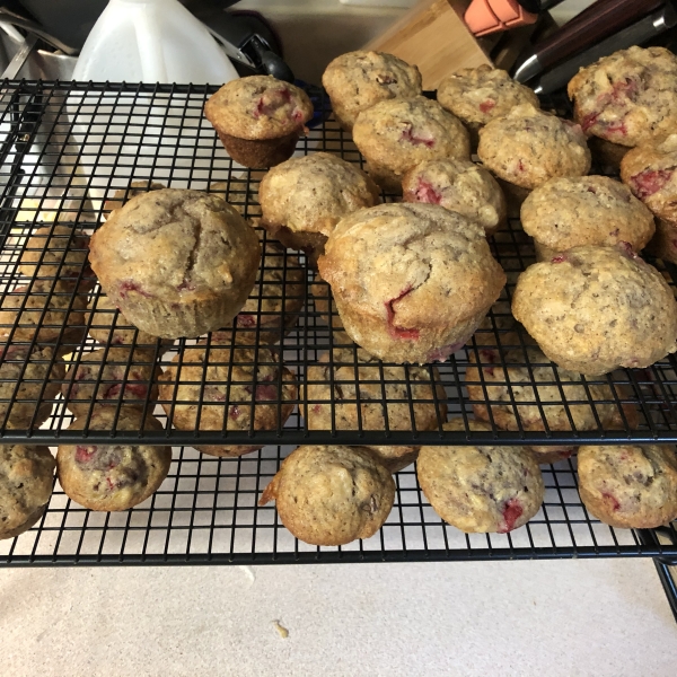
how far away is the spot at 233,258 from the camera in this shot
about 37.2 centimetres
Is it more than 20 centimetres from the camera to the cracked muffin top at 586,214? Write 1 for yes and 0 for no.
1
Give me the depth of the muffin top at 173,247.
about 35.9 centimetres
